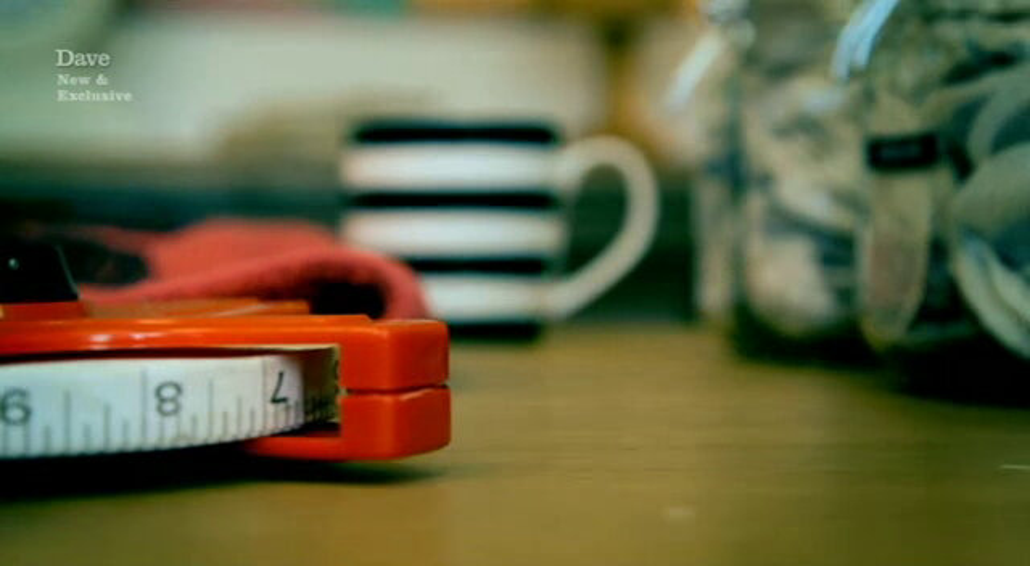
Tell me the actual length of the white ceramic mug located at (490, 213). 11.6 cm
Tell me if the white ceramic mug located at (490, 213) is wider than 4 cm. (Y/N) Y
From this photo, how wide is the mug handle located at (626, 233)? 4.5 cm
In the real world, how long is the mug handle located at (626, 233)? 7.9 cm
how far is it the white ceramic mug located at (490, 213) to the mug handle located at (626, 233) 13.7 cm
